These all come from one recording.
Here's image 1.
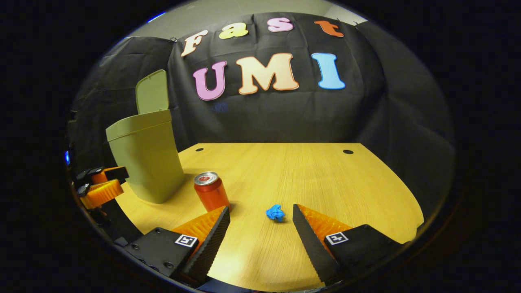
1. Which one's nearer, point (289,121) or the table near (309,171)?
The table near (309,171) sits closer.
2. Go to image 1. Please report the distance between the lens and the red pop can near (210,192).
22.0 cm.
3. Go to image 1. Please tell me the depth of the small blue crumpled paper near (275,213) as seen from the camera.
Estimated at 21.1 cm.
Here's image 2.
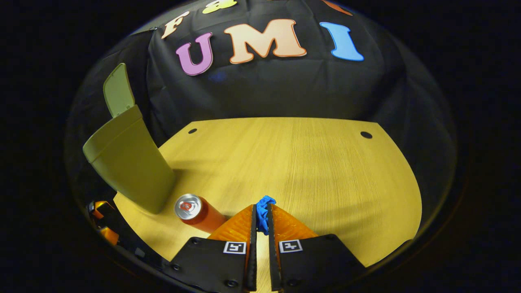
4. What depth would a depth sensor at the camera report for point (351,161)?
That's 30.7 cm.
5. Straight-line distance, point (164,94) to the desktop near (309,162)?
Straight line: 100.3 cm.
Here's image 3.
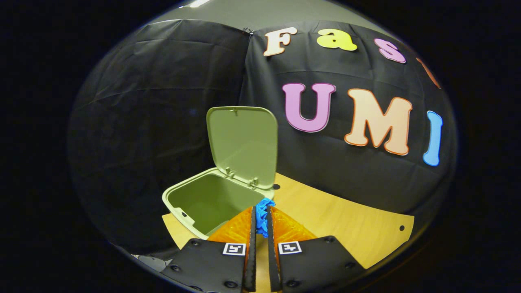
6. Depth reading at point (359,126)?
I'd say 44.6 cm.
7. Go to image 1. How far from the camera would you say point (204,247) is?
It's about 6.5 cm away.
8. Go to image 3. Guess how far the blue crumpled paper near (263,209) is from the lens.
I'd say 13.5 cm.
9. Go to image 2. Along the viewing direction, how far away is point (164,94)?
About 65.3 cm from the camera.
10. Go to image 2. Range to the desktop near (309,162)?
It's 33.2 cm away.
